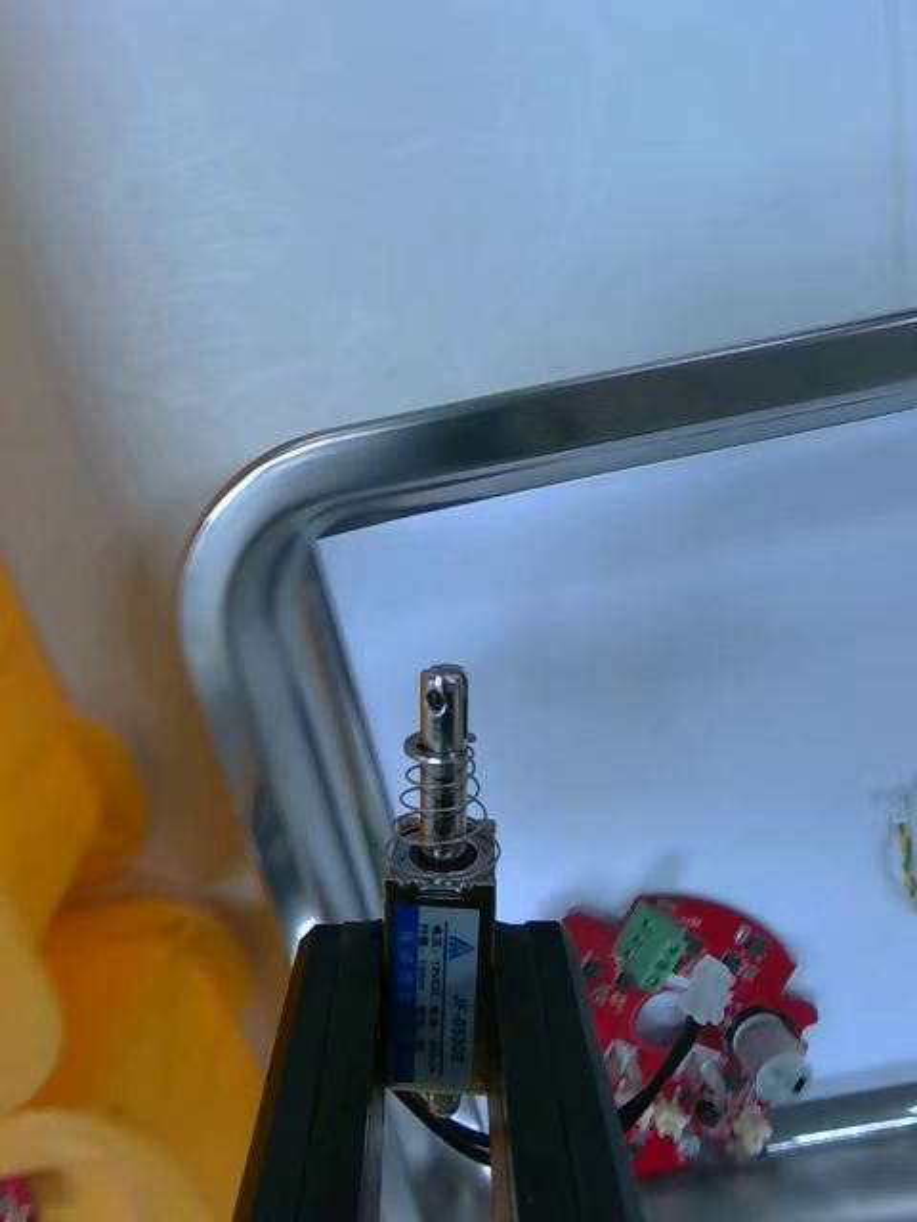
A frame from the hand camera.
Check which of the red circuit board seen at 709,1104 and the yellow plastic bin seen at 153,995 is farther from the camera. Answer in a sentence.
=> Measured from the camera, the farther of the red circuit board seen at 709,1104 and the yellow plastic bin seen at 153,995 is the red circuit board.
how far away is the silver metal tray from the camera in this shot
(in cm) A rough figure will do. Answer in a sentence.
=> Looking through the camera, the silver metal tray is about 16 centimetres away.
